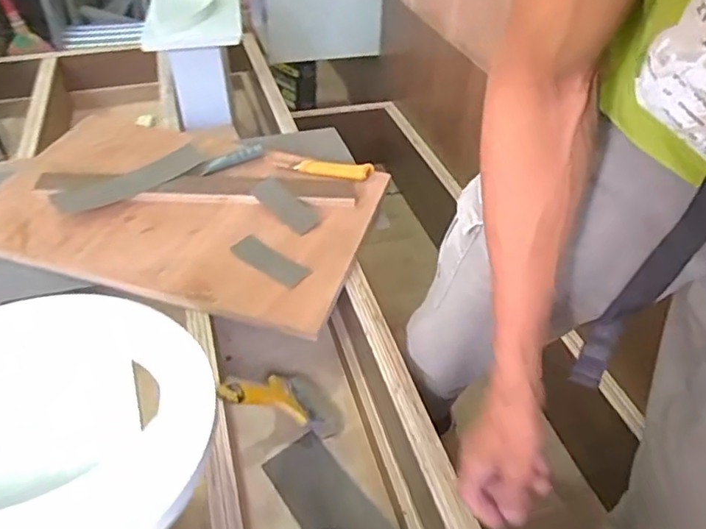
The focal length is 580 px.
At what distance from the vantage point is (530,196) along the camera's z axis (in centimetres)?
38.3

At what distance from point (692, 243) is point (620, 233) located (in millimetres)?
95

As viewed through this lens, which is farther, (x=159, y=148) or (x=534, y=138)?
(x=159, y=148)

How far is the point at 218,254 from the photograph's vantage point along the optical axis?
93.5cm

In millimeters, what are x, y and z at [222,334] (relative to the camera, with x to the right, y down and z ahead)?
(-229, 123, 1030)

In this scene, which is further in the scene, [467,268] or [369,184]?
[369,184]

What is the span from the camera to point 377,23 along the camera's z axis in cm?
187.6

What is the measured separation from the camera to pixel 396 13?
6.045 feet

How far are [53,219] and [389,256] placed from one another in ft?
3.021

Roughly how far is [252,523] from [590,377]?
20.79 inches

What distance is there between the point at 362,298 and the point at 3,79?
4.306ft

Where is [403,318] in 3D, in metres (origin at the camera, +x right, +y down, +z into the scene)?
(0.129, 0.141, 1.510)

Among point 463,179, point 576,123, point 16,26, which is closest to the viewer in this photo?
point 576,123

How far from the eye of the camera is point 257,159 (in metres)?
1.119

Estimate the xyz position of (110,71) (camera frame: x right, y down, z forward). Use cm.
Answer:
(-70.1, -55.6, 168.7)

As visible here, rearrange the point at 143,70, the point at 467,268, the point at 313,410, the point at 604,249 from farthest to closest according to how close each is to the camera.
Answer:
the point at 143,70
the point at 313,410
the point at 467,268
the point at 604,249

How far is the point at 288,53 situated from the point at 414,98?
1.400 feet

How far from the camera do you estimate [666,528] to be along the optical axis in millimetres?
544

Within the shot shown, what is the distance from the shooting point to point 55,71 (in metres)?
1.560

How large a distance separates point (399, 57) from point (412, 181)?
1.339 ft

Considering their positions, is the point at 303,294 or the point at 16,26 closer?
the point at 303,294

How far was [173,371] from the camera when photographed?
0.516m

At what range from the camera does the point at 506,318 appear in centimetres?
44.6
